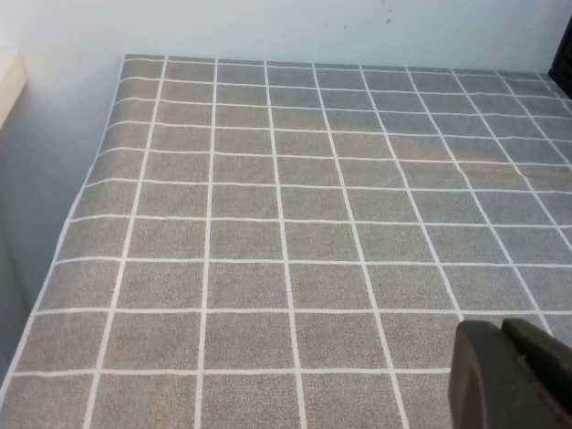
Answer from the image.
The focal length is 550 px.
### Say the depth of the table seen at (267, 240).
approx. 372 mm

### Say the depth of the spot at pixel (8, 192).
approx. 667 mm

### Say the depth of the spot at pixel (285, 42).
approx. 580 mm

